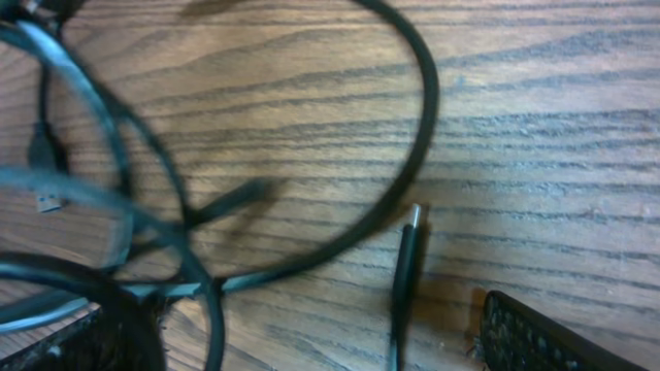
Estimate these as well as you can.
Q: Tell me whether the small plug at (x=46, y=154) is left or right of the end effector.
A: Left.
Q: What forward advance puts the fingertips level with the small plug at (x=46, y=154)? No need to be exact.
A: About 0.10 metres.
